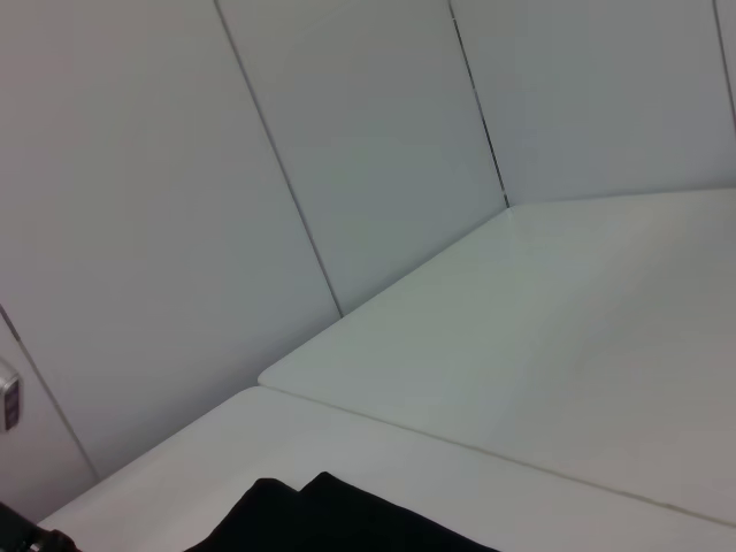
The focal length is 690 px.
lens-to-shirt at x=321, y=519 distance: 22.9 inches
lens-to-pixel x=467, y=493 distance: 21.7 inches
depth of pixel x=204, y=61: 34.4 inches
